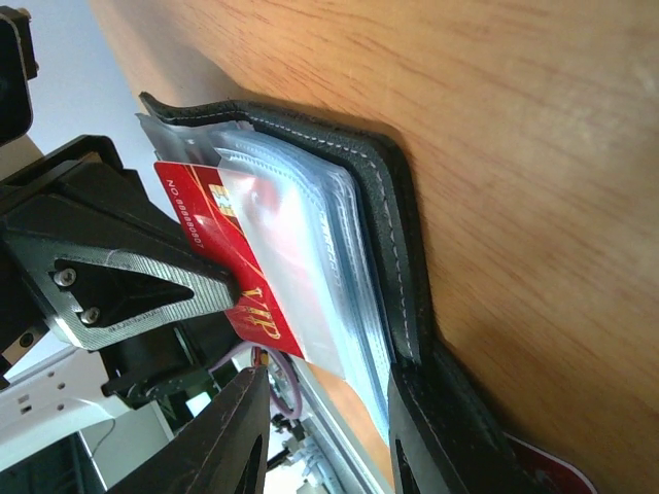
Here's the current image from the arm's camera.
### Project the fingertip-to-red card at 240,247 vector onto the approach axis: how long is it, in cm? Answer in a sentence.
Along the tool axis, the red card at 240,247 sits beyond the tool tip by 4.6 centimeters.

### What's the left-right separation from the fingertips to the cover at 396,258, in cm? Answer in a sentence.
To be in line with the cover at 396,258, the fingertips should slide 1.2 centimeters right.

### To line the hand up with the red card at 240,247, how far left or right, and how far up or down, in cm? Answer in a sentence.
Lining up the fingers on the red card at 240,247 means moving them 2.9 centimeters left and 1.4 centimeters up.

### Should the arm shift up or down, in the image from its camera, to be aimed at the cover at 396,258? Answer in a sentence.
For the jaws to point directly at the cover at 396,258, the camera frame direction is up.

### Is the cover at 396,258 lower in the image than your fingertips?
No.

